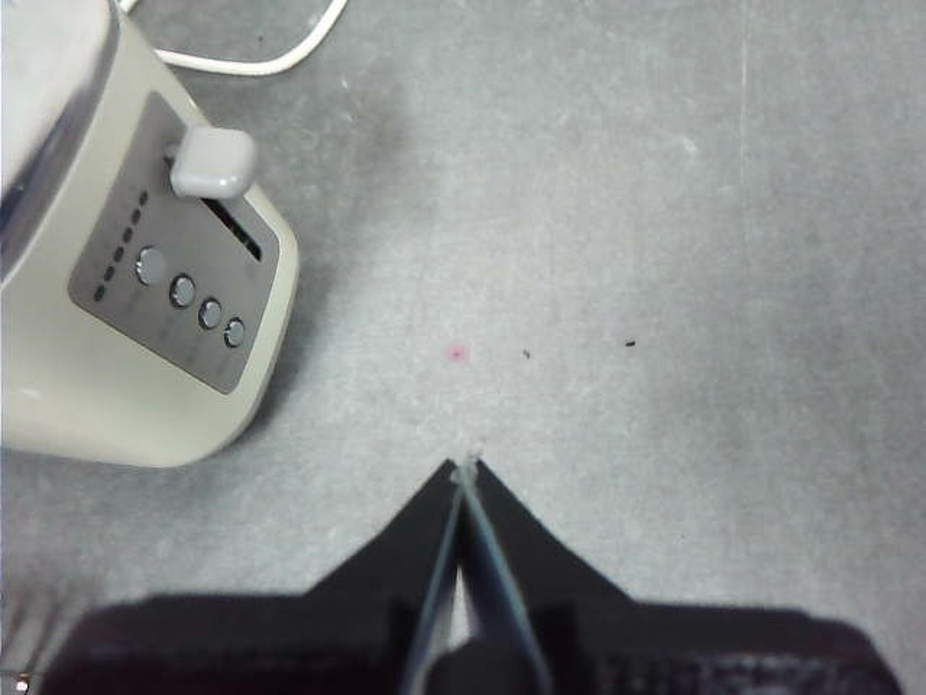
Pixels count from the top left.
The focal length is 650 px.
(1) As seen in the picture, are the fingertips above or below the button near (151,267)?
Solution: below
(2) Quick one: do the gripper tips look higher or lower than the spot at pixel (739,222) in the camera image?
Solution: lower
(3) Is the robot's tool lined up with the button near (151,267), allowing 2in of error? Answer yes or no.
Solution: no
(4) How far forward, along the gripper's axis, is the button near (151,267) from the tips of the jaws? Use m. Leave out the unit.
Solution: 0.114
